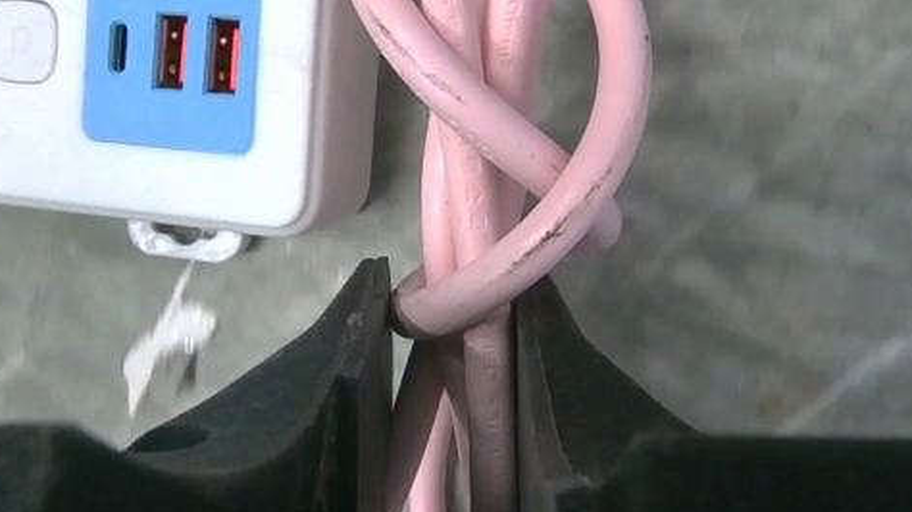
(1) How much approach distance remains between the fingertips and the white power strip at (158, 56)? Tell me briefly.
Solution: The approach-axis offset between the TCP and the white power strip at (158, 56) is 28mm.
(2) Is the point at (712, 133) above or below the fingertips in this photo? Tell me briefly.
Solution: In the photo, the point at (712, 133) is above the fingertips.
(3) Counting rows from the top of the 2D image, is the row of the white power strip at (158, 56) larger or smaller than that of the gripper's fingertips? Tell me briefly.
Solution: The row number is smaller for the white power strip at (158, 56).
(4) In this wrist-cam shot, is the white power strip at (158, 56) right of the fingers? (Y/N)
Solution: N
